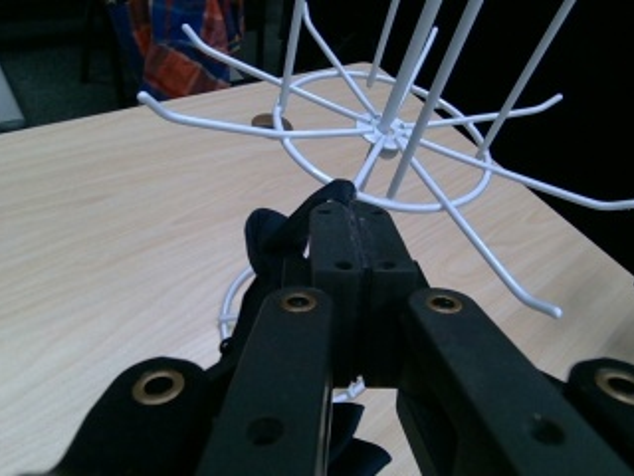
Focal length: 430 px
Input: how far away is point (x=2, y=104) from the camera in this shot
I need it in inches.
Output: 47.6 inches
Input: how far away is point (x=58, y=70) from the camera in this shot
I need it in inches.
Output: 54.9 inches
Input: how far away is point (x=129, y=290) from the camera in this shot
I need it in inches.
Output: 13.3 inches
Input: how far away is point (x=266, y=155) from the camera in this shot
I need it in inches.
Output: 18.8 inches
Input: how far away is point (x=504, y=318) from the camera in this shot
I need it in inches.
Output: 16.1 inches
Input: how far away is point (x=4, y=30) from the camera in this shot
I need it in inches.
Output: 57.3 inches
